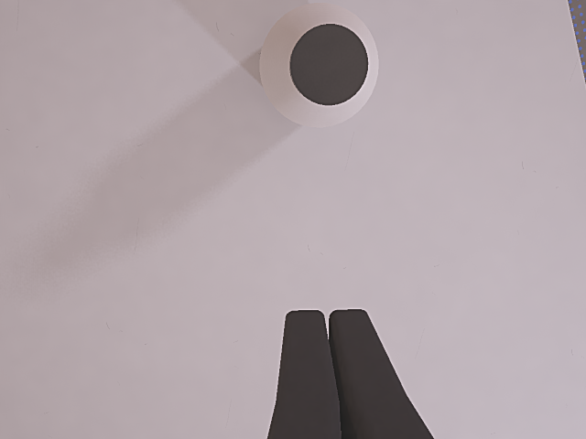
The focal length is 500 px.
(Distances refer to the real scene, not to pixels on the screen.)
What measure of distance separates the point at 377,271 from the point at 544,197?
0.131 meters

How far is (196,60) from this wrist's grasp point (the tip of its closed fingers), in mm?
255

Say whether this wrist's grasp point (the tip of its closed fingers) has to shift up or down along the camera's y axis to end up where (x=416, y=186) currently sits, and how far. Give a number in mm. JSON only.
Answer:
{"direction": "up", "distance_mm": 53}

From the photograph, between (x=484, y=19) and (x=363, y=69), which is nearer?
(x=363, y=69)

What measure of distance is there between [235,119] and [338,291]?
0.481 feet

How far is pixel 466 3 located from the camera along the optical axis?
0.320 m

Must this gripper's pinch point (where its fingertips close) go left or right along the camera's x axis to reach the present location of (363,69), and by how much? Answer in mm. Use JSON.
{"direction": "right", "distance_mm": 19}

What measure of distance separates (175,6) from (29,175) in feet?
0.494

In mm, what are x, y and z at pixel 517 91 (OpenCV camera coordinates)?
(152, -87, 337)

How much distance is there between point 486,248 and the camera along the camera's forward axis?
0.368 meters

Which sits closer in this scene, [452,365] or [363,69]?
[363,69]

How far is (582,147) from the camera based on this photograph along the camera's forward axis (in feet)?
1.146

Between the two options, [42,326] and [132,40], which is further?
[42,326]

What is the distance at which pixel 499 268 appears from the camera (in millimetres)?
373

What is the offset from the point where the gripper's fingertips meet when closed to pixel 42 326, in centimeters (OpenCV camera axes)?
(-19.5, 5.0, 25.4)

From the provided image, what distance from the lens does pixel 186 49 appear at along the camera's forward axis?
321mm

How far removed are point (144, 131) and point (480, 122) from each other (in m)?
0.229

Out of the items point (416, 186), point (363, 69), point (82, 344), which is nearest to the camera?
point (363, 69)

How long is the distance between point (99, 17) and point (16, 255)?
176 mm

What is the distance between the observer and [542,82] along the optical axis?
33.6cm

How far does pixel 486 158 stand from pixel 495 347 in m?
0.152

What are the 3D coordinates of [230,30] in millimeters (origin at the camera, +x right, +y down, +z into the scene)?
(-40, -121, 319)

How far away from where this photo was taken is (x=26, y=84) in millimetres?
323

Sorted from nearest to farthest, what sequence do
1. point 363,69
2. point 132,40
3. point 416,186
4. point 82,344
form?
point 363,69
point 132,40
point 416,186
point 82,344

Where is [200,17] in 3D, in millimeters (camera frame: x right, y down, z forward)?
(-59, -128, 316)

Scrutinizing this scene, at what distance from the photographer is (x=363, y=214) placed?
0.357 meters

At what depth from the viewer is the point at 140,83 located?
1.069 feet
